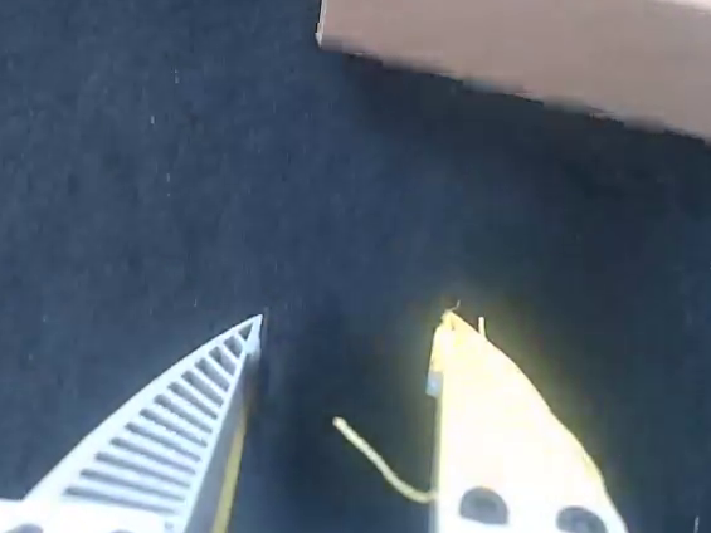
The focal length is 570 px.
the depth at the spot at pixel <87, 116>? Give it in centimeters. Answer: 16
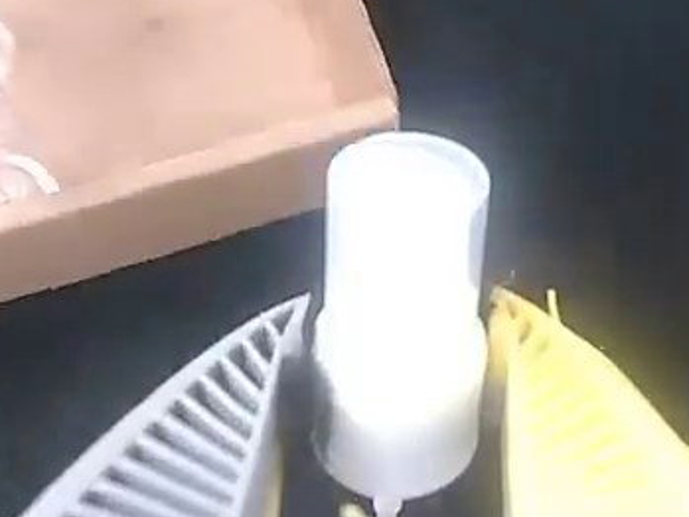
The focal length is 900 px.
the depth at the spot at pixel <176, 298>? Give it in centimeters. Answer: 29
